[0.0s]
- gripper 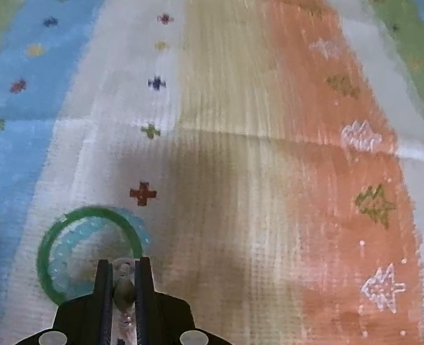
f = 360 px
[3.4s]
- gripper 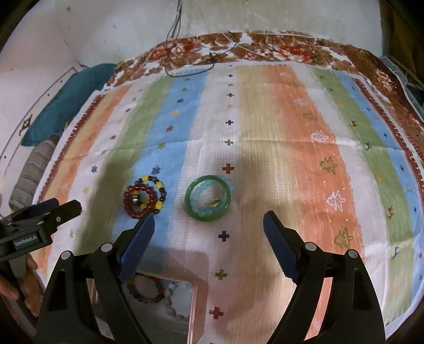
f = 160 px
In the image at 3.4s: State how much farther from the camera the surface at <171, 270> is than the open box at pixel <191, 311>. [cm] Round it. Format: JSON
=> {"result_cm": 4}
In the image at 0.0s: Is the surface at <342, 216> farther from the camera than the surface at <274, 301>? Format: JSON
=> {"result": true}
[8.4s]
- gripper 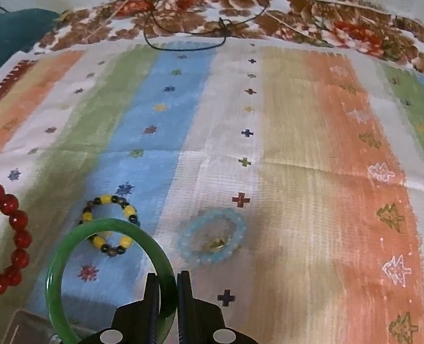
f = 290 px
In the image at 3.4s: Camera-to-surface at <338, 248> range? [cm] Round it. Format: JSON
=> {"result_cm": 17}
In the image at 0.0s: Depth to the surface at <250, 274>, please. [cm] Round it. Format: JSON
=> {"result_cm": 23}
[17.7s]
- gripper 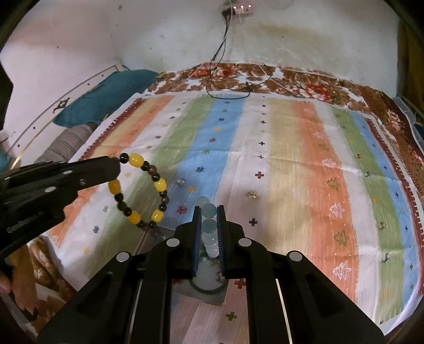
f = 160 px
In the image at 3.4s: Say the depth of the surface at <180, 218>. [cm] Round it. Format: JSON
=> {"result_cm": 24}
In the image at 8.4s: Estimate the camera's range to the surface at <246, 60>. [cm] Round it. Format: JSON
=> {"result_cm": 56}
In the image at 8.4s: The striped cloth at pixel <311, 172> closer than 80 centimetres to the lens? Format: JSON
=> {"result": true}
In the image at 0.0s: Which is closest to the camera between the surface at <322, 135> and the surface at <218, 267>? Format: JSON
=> {"result": "surface at <218, 267>"}
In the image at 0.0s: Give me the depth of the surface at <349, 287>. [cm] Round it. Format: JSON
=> {"result_cm": 24}
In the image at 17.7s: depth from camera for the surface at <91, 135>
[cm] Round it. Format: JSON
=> {"result_cm": 58}
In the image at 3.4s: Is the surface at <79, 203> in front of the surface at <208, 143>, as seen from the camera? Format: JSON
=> {"result": true}
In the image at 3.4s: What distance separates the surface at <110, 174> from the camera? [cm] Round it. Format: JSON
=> {"result_cm": 32}
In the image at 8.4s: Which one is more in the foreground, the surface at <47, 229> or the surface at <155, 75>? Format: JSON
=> {"result": "surface at <47, 229>"}
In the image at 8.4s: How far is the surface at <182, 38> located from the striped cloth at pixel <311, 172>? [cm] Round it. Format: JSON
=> {"result_cm": 50}
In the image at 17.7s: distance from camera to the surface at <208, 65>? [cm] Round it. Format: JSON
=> {"result_cm": 86}
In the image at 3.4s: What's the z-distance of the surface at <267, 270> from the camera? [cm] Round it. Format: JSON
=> {"result_cm": 18}
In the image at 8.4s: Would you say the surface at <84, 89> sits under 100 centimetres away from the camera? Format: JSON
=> {"result": true}
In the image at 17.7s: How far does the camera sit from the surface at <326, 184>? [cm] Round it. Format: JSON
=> {"result_cm": 31}
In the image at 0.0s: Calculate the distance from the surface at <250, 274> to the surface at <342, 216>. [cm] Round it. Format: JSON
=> {"result_cm": 9}
